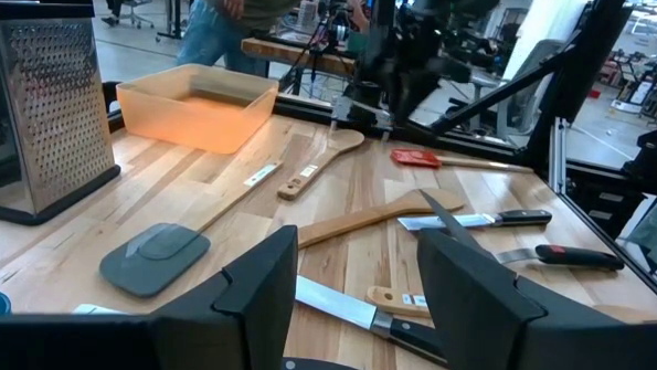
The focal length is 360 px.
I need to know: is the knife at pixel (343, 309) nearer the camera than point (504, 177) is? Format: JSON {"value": true}
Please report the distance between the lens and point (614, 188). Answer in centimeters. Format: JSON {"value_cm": 75.0}
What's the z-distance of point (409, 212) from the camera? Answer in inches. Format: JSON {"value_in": 18.7}
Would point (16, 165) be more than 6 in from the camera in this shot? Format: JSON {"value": true}
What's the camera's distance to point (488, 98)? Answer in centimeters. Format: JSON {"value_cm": 71.1}
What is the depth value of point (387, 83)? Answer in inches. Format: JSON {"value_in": 21.9}
